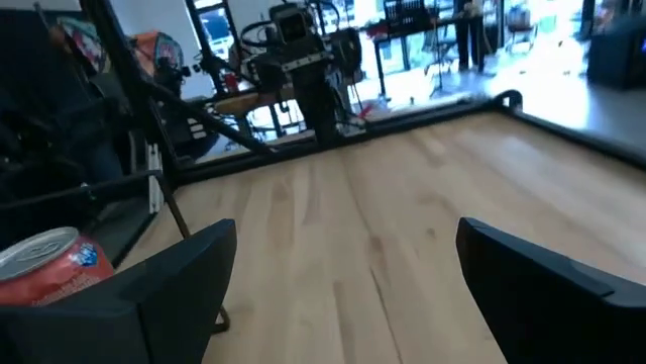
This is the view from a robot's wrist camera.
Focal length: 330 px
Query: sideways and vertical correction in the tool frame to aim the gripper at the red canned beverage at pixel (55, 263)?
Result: left by 17.9 cm, down by 6.5 cm
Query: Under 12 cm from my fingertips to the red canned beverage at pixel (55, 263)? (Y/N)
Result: N
